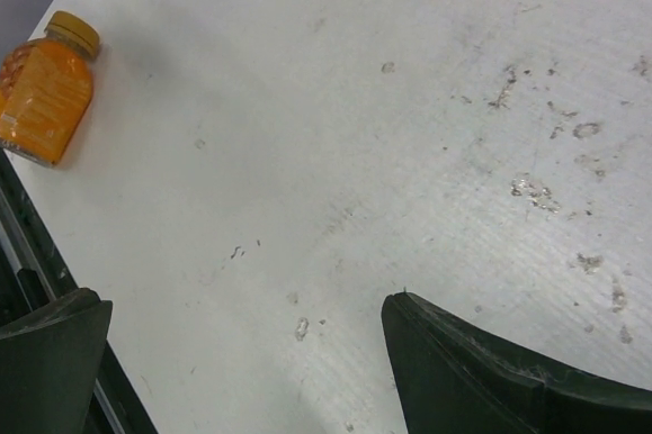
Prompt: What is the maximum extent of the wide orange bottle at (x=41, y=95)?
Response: 0.117m

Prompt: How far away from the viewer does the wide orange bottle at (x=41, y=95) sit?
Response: 0.365m

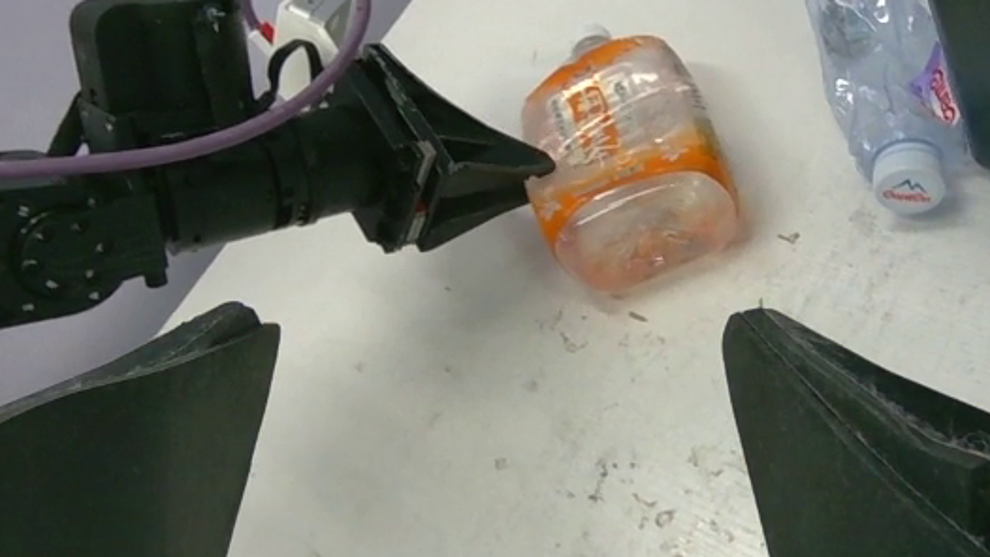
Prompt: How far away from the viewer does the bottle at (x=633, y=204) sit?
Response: 0.419m

